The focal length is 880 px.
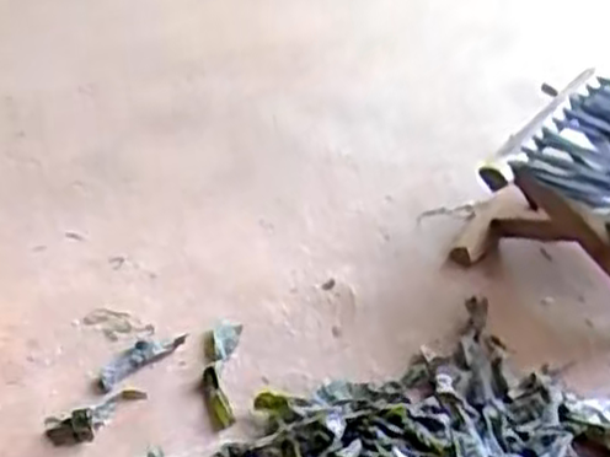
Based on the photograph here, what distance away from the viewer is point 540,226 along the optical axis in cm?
94.4

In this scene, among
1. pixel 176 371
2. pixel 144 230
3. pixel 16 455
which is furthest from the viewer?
pixel 144 230

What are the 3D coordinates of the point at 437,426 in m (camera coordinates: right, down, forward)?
(0.109, 0.165, 0.745)

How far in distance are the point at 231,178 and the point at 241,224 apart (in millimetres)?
101

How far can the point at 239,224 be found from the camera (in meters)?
0.97

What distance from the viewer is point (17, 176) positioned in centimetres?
104.6

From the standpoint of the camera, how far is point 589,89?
97.6 centimetres

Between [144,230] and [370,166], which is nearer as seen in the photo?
[144,230]

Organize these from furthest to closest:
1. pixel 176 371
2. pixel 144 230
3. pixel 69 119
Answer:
pixel 69 119 → pixel 144 230 → pixel 176 371

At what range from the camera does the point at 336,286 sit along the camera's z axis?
92.1cm

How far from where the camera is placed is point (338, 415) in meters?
0.74

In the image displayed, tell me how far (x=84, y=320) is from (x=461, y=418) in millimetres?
362

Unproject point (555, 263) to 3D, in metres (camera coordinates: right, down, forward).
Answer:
(0.269, 0.038, 0.982)

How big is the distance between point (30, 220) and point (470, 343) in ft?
1.57

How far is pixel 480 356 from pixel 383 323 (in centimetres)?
10.0

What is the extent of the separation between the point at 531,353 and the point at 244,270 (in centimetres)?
29.4

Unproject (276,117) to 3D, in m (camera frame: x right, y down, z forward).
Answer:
(-0.037, -0.141, 1.124)

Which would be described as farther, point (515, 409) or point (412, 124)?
point (412, 124)

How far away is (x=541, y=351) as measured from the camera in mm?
870

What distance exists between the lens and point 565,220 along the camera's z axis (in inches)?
35.90

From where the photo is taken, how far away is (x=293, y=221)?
993 mm

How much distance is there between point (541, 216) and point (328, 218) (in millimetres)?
228

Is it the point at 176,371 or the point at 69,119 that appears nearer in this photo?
the point at 176,371
